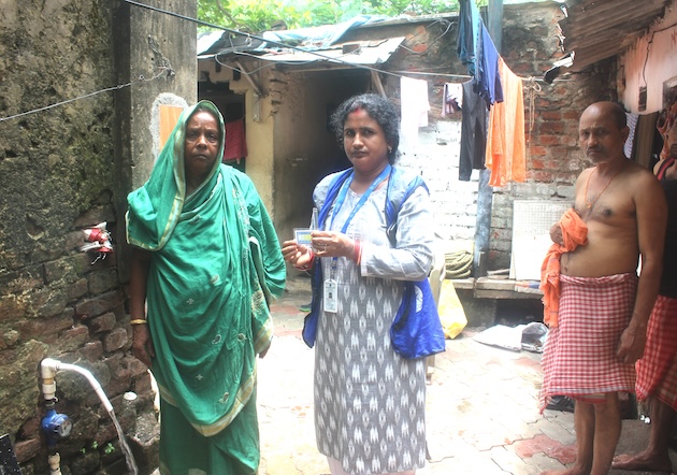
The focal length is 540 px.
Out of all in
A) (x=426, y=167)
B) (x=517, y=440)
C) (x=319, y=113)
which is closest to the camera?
(x=517, y=440)

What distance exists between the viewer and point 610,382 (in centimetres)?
258

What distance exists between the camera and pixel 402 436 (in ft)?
7.50

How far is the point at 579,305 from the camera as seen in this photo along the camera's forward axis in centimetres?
267

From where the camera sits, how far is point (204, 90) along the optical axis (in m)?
8.19

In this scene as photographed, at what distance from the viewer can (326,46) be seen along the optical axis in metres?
6.52

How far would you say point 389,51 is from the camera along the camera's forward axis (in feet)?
20.1

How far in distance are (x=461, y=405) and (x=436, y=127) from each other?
3692 millimetres

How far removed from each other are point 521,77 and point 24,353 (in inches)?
227

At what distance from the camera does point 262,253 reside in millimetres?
2652

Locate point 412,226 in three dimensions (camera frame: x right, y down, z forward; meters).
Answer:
(0.30, -0.05, 2.21)

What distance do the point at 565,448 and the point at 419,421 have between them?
5.42 ft

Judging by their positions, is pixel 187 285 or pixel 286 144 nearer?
pixel 187 285

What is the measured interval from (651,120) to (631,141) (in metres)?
0.29

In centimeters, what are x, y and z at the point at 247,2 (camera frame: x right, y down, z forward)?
(-238, -615, 1413)

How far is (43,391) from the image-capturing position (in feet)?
7.72

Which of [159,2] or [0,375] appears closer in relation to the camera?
[0,375]

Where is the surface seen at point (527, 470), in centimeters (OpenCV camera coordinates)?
(111, 136, 316)

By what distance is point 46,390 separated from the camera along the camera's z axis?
2.34 m

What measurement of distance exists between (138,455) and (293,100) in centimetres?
591

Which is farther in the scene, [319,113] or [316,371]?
[319,113]

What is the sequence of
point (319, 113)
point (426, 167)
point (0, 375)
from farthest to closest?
point (319, 113), point (426, 167), point (0, 375)

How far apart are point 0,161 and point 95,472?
1.56 m
